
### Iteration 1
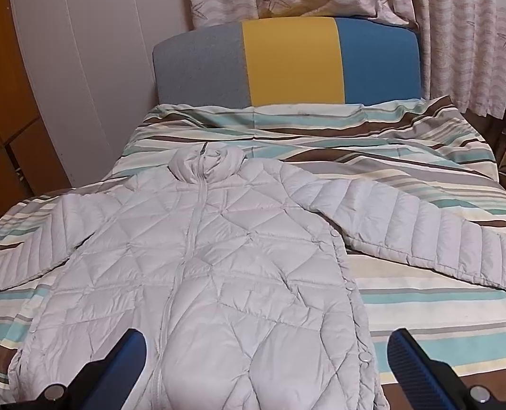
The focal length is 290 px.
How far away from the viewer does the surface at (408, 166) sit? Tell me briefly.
61.8 centimeters, roughly.


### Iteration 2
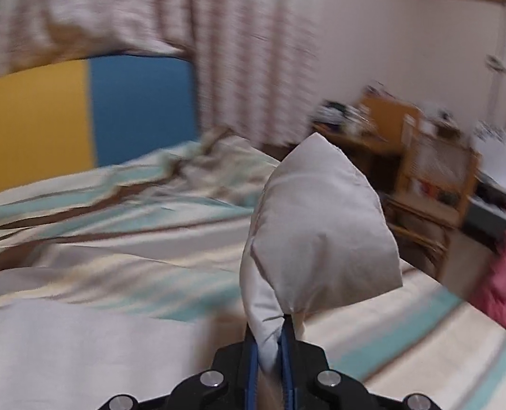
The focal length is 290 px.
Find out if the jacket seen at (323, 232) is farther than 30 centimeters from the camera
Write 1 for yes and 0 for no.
0

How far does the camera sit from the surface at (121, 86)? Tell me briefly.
Around 83.8 centimeters.

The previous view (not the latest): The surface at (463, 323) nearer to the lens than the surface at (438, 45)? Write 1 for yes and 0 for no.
1


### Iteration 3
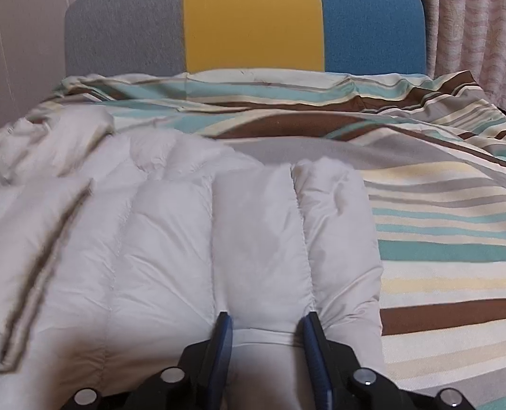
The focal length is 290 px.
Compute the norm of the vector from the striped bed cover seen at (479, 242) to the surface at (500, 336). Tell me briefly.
Best guess: 8.2 centimeters.

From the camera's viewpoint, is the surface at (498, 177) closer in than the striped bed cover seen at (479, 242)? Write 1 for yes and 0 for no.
0

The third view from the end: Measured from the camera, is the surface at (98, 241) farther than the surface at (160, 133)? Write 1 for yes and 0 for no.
0

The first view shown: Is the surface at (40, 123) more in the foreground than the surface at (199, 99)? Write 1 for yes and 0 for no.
0


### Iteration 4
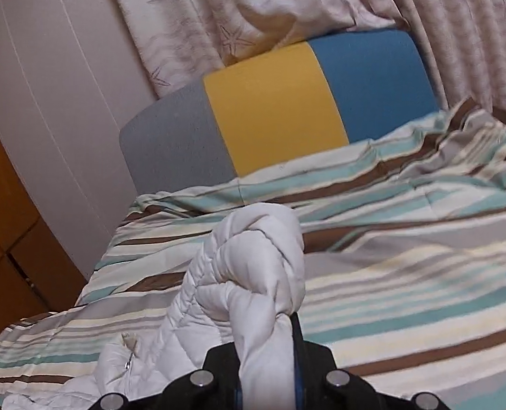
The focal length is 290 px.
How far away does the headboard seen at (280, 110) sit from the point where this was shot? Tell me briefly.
Around 89.3 centimeters.

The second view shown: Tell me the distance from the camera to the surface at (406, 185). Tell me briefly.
145.5 centimeters or so.


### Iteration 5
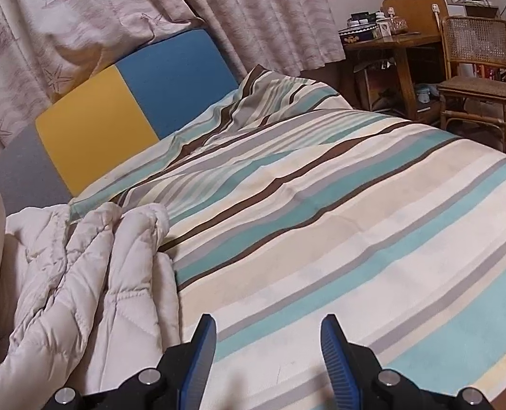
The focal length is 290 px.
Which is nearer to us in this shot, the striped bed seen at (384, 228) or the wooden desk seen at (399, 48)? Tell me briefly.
Going with the striped bed.

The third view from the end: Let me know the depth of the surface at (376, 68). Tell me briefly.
75.9 centimeters from the camera.

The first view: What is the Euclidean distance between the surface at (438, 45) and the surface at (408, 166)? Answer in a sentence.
I get 88.1 centimeters.

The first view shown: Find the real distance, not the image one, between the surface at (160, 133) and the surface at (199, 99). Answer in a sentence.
It comes to 25.7 centimeters.

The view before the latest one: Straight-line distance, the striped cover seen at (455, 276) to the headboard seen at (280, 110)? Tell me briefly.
roughly 74.0 centimeters

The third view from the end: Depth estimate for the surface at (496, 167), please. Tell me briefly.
Roughly 25.5 centimeters from the viewpoint.

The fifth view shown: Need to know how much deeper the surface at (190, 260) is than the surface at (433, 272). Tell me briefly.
Just about 12.5 centimeters.

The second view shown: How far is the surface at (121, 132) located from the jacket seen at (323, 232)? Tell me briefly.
~89.9 centimeters

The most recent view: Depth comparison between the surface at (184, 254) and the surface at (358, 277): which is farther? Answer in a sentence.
It would be the surface at (184, 254).

